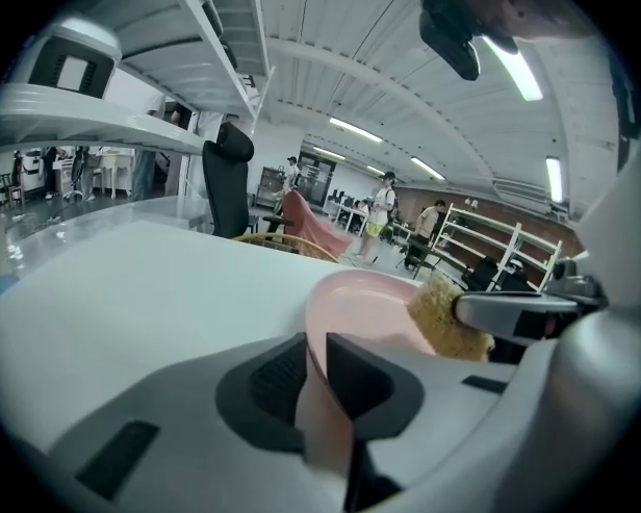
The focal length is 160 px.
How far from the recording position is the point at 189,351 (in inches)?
3.87

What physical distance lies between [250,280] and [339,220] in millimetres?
5620

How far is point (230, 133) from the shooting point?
0.59 m

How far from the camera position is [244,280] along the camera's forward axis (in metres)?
0.20

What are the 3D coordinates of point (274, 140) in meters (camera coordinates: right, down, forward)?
(-1.420, -3.585, 4.142)

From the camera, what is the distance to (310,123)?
3782 millimetres

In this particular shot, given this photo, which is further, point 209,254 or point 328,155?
point 328,155

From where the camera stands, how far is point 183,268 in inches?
6.98

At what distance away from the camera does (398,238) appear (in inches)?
216.47

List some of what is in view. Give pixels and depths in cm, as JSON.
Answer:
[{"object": "sponge", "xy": [444, 318], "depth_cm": 11.0}]

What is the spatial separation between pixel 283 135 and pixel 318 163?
1536 millimetres

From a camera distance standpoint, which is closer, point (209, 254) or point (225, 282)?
point (225, 282)

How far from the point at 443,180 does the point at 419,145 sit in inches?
85.63

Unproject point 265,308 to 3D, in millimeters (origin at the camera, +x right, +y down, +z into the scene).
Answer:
(-64, 61, 173)

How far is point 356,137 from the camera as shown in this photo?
13.048 ft

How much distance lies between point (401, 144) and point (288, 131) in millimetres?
3335

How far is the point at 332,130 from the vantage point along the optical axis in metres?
3.94
